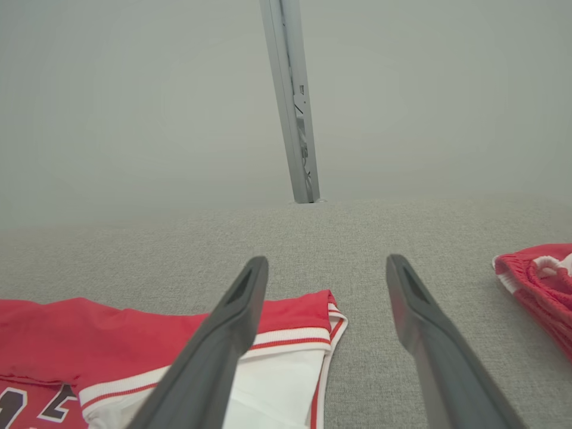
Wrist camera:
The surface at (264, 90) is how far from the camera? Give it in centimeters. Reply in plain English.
The depth is 70.2 centimetres.
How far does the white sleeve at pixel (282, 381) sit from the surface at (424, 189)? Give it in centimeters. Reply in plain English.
Looks like 66.7 centimetres.
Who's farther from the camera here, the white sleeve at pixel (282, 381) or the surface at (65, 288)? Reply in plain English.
The surface at (65, 288), by depth.
